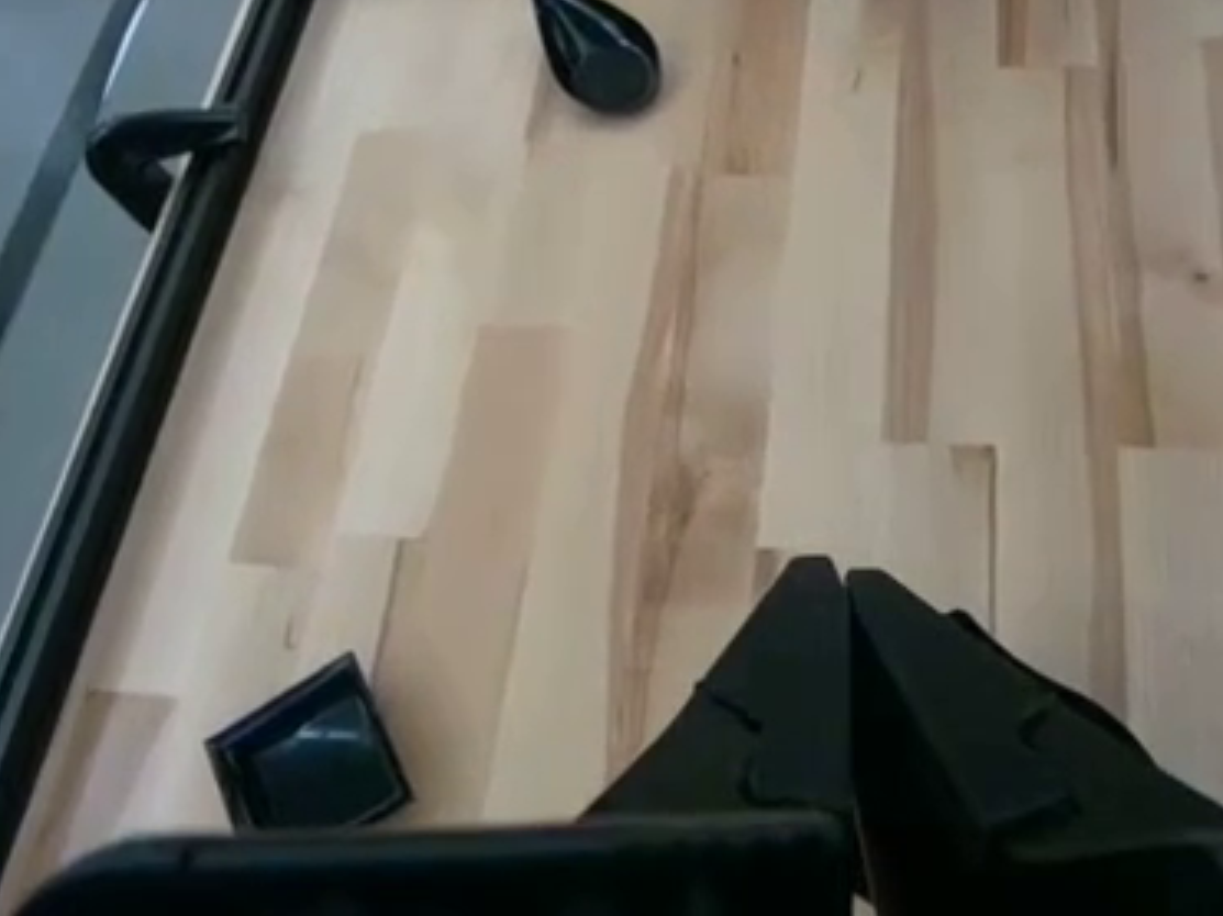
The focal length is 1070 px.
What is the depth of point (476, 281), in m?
0.473
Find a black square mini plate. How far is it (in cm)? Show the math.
Pixel: (304, 759)
Endpoints: (221, 793), (383, 728)
Apparent size = sqrt((383 - 221)^2 + (793 - 728)^2) = 175 px
Actual size ≈ 6.1 cm
Depth = focal length * actual size / apparent size = 1070 * 6.1 / 175 = 37.3 cm
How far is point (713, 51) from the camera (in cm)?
50.7
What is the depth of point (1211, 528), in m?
0.376
